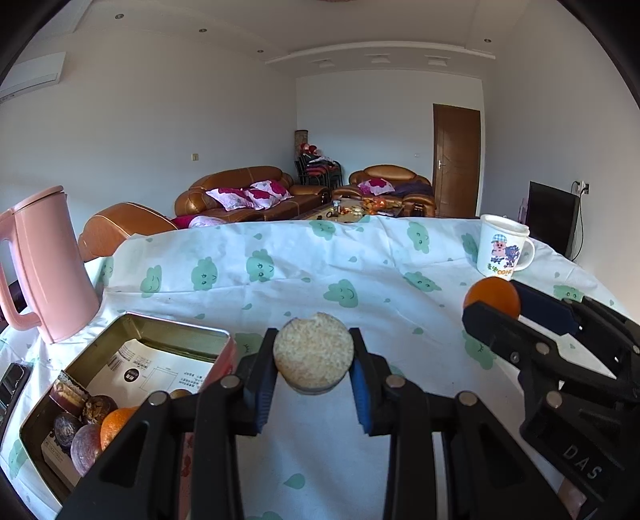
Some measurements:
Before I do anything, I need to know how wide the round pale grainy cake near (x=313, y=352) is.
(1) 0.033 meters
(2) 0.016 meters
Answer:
(1)
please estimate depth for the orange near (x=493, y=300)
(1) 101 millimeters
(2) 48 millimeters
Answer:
(1)
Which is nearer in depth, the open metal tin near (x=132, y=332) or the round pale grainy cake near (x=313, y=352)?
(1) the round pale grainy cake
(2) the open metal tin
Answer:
(1)
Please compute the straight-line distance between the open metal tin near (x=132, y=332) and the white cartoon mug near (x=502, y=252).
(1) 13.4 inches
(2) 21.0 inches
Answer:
(2)
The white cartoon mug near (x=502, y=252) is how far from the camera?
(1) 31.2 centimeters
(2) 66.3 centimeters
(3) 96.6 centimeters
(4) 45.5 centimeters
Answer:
(1)
